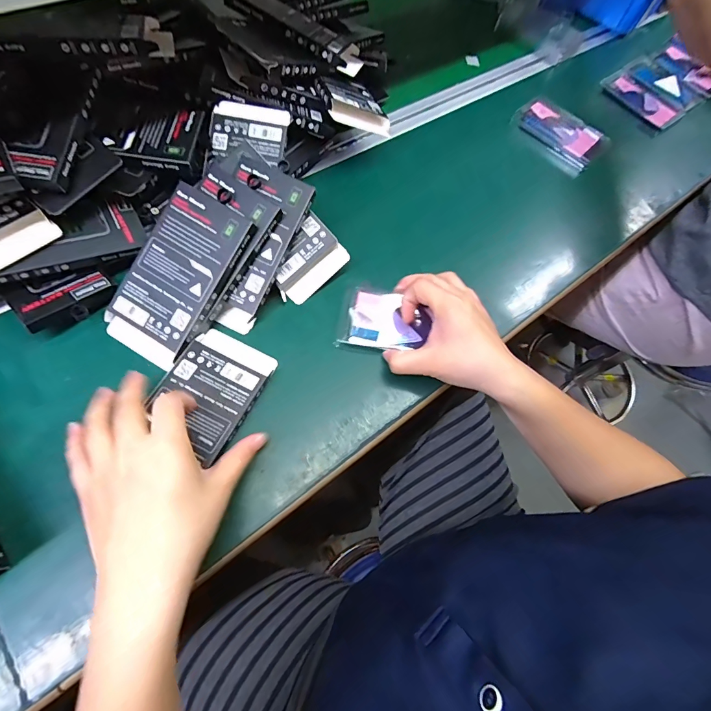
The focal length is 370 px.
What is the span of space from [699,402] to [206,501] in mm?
1414

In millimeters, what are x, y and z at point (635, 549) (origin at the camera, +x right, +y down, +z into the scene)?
(172, 119, 227)

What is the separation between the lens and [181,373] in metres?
0.323

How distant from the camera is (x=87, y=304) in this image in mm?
331

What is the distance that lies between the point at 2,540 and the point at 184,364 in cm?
17.6

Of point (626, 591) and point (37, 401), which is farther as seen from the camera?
point (37, 401)

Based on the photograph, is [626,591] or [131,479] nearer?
[626,591]

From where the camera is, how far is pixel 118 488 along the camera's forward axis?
0.232 meters

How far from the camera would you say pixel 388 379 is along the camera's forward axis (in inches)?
14.05

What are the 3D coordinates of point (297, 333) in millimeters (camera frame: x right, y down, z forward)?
(-58, -22, 371)

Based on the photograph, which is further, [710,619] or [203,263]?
[203,263]

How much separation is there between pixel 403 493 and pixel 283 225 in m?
0.374

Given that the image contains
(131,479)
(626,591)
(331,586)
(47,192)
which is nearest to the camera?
(626,591)

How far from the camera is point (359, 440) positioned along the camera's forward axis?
0.330m

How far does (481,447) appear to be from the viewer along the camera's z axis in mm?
496

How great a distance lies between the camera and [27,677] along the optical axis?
9.62 inches

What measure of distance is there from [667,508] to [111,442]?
0.388 meters

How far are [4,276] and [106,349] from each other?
92mm

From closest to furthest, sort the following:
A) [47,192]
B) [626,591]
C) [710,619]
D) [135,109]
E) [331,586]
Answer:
1. [710,619]
2. [626,591]
3. [47,192]
4. [135,109]
5. [331,586]

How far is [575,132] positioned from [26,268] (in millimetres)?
669

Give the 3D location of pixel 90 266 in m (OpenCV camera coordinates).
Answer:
(-0.245, -0.082, 0.341)

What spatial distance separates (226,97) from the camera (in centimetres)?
38.6

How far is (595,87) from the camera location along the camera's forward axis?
59.1 centimetres
